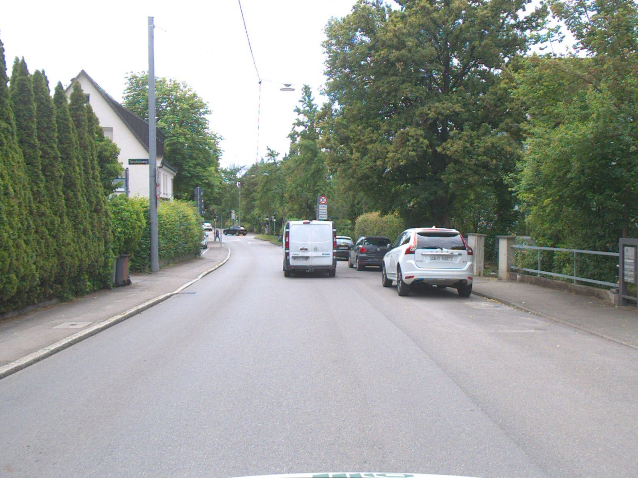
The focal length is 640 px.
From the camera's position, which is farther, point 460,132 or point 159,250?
point 460,132

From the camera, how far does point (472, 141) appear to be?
25026mm

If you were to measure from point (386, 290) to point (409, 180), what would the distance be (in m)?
13.1

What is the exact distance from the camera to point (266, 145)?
237 feet

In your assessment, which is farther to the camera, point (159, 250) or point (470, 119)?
point (470, 119)

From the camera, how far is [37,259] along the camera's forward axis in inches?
490

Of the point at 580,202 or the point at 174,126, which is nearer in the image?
the point at 580,202

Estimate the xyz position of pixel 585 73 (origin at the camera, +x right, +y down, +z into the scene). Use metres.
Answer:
(5.66, -3.34, 13.55)

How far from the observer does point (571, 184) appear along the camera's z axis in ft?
53.7

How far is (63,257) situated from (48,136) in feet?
7.99

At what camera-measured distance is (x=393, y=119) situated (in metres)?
27.5

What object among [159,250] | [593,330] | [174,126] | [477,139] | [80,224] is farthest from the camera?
[174,126]

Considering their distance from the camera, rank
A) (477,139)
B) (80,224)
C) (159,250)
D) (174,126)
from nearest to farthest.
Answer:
1. (80,224)
2. (159,250)
3. (477,139)
4. (174,126)

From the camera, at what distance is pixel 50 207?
1321cm

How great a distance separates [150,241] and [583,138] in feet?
55.0

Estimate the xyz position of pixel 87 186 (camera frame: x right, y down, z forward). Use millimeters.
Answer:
(-5669, -1229, 15890)

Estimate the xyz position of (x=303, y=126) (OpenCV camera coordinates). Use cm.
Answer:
(-121, -852, 5110)

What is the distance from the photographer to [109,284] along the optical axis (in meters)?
18.1

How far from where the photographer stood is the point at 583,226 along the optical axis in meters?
15.5

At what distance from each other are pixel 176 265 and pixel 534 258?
1575 cm

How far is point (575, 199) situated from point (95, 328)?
35.3ft

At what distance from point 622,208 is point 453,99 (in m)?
13.1

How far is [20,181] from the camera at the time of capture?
1167 cm
